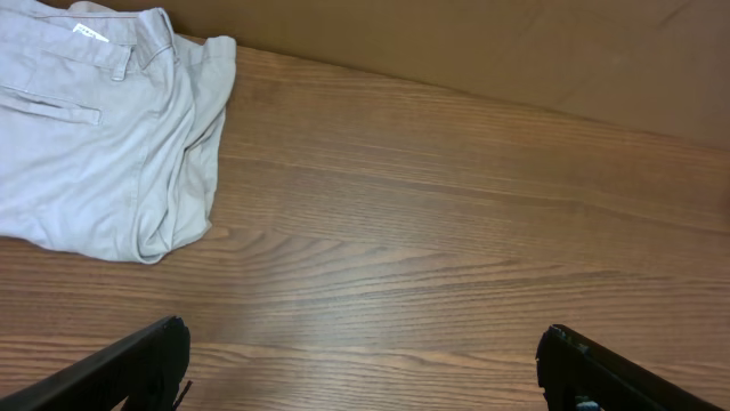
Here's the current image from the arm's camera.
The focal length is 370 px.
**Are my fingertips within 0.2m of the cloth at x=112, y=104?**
No

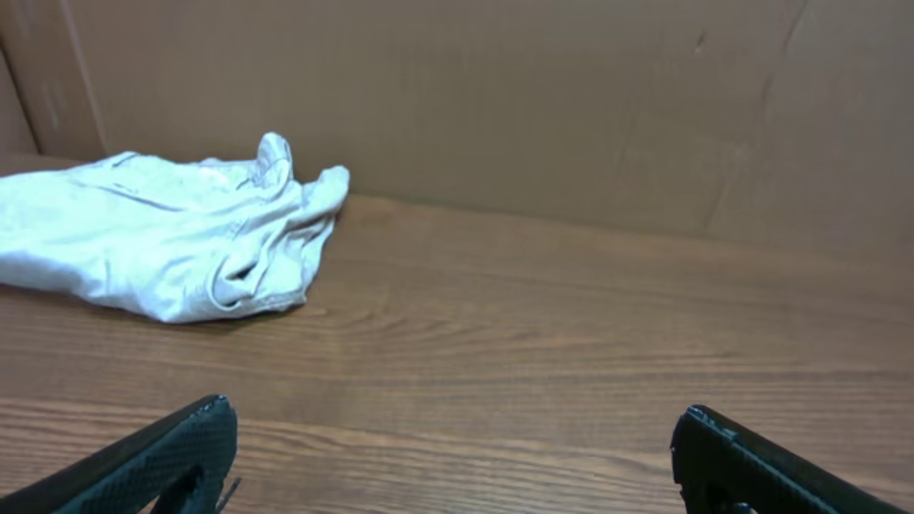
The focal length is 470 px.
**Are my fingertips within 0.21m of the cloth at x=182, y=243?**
No

